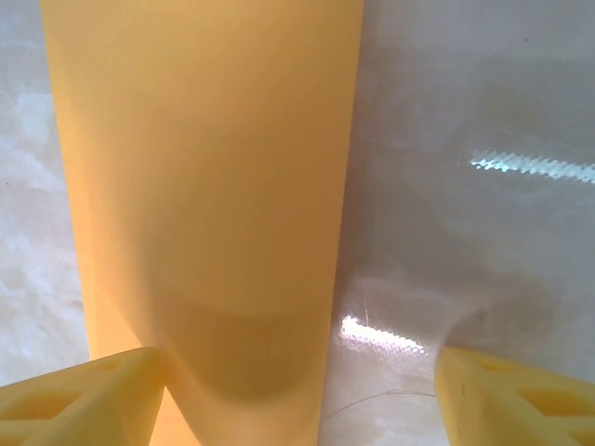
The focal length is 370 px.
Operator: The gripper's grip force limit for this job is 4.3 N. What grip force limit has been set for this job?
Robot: 4.3 N
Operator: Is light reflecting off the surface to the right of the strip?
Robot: Yes, it is.
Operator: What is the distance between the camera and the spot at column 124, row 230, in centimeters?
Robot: Around 9.8 cm
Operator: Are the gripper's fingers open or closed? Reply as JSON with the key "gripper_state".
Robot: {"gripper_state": "open"}
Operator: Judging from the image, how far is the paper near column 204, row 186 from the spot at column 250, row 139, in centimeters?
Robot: Around 1.6 cm
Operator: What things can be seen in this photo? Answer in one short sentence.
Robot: An orange-yellow paper-like strip, a shiny pale marbled surface, a thin hair-like strand and two yellow gripper fingers.
